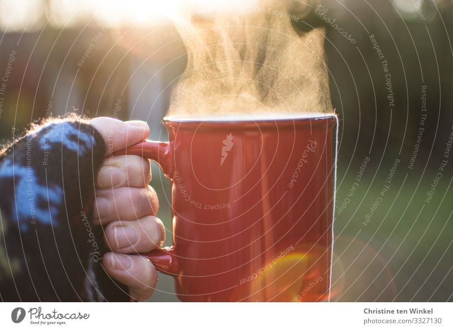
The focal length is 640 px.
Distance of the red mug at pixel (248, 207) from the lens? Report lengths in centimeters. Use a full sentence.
The camera sees the red mug at pixel (248, 207) at a depth of 32.2 cm.

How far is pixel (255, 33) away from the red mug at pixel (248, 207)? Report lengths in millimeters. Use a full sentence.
Pixel (255, 33) and the red mug at pixel (248, 207) sit about 134 mm from each other.

